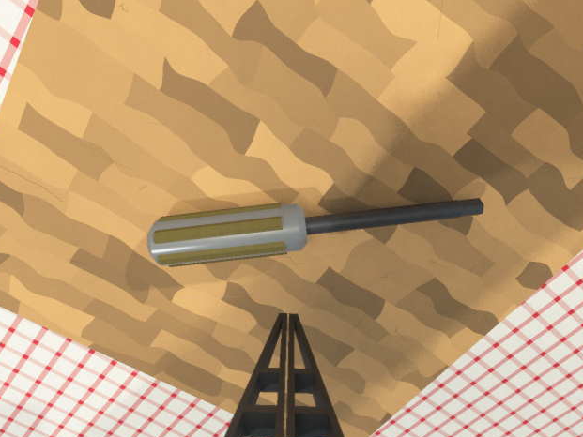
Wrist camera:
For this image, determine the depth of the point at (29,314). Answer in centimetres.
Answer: ~17.0 centimetres
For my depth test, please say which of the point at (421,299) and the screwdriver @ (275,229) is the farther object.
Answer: The point at (421,299)
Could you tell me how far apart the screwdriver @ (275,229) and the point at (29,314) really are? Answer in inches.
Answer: ~6.0 inches
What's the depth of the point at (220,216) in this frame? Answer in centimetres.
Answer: ~13.6 centimetres
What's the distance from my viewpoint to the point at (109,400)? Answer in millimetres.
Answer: ~198 millimetres
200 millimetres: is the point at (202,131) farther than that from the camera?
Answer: Nope
